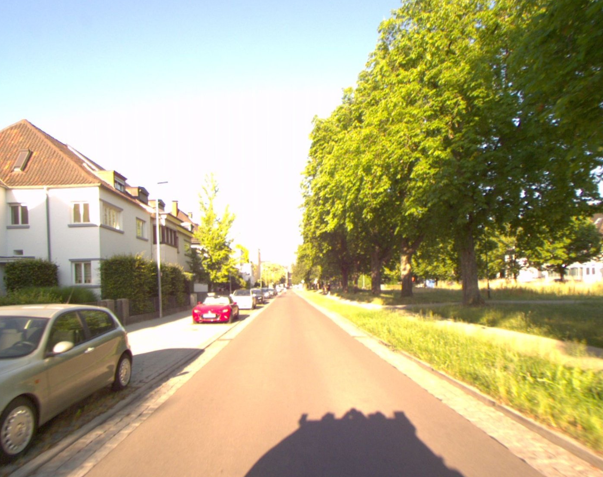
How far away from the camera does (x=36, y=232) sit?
19.7 meters

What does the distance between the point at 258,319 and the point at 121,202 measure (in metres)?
10.9

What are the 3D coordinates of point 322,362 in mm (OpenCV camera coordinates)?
(447, 2760, 8460)

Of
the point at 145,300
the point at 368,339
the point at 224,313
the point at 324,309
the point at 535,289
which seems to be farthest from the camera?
the point at 535,289

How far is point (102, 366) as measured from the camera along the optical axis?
517 centimetres

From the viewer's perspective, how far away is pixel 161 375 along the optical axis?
7.46 metres

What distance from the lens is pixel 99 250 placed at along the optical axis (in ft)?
64.8

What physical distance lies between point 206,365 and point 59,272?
1498cm

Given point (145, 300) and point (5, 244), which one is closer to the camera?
point (145, 300)

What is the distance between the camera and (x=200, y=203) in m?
39.1

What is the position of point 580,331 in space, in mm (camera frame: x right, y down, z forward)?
(6798, 2311, 9701)

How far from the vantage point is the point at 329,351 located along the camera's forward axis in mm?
9817

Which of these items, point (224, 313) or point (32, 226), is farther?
point (32, 226)

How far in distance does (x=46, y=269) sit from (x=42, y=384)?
56.9ft

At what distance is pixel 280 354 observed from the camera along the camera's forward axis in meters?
9.38

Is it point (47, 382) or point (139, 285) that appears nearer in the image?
point (47, 382)

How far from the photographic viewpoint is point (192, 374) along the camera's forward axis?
7.60 m

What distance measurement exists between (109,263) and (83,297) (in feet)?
6.09

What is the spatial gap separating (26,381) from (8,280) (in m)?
17.4

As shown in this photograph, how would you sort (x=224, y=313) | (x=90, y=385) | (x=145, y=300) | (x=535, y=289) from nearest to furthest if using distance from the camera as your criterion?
(x=90, y=385)
(x=224, y=313)
(x=145, y=300)
(x=535, y=289)

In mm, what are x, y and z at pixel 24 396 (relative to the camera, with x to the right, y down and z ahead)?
(-2740, 1541, 3564)

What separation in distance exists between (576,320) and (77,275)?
2164cm

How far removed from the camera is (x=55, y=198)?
19964 millimetres
